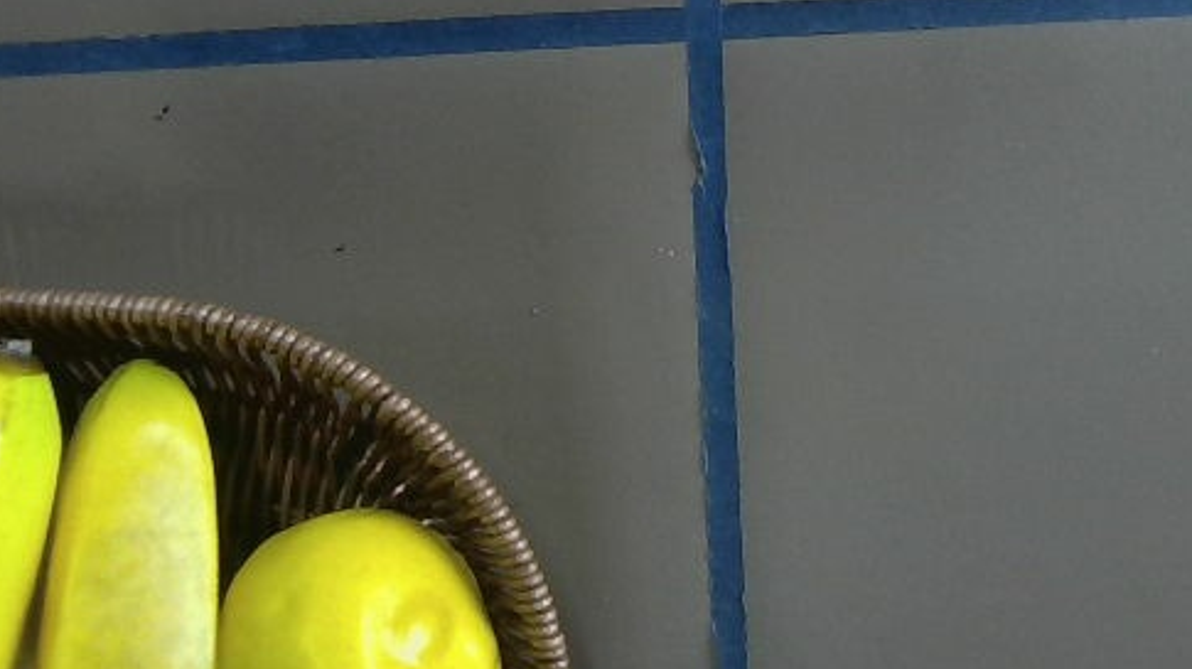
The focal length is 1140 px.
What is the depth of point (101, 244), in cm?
33.8
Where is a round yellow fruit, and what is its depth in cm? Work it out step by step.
Position in the image: (357, 655)
Edge pixels: (217, 661), (500, 661)
Apparent size = 500 - 217 = 283 px
Actual size ~ 6.8 cm
Depth = focal length * actual size / apparent size = 1140 * 6.8 / 283 = 27.4 cm
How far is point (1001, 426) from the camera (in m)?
0.33
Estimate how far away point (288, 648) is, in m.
0.27
